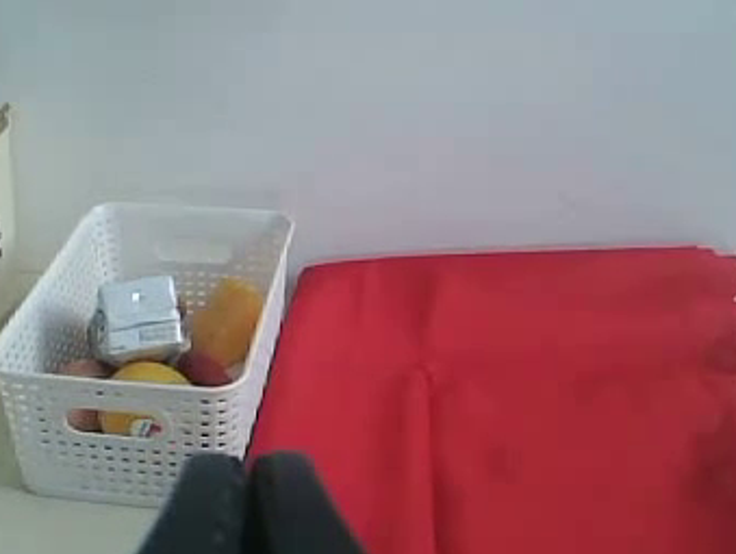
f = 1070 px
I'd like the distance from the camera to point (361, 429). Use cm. Somewhere near 64.8 centimeters.
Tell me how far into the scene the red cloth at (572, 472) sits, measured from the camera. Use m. It's about 0.624 meters away.
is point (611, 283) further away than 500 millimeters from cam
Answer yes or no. Yes
